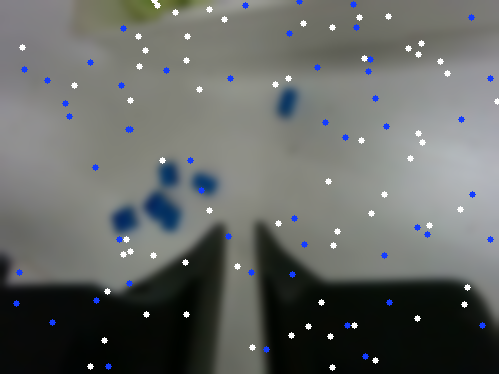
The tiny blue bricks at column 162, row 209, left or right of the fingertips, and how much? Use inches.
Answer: left 2.3
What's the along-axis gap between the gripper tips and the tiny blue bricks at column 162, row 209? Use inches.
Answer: 2.0
